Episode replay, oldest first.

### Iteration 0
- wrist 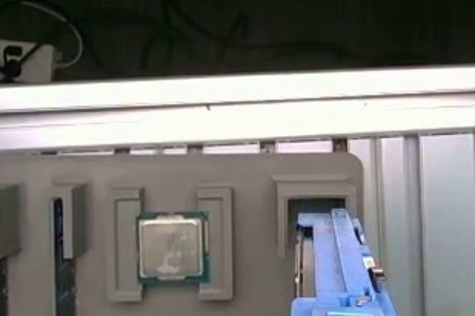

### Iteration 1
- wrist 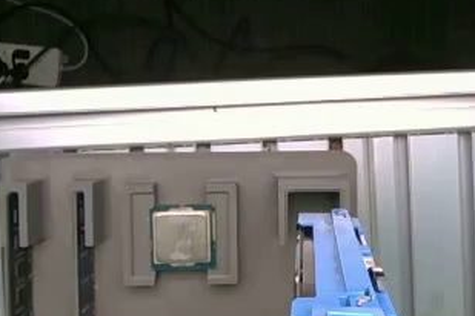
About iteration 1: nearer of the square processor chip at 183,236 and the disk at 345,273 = the disk
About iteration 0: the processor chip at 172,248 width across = 3.6 cm
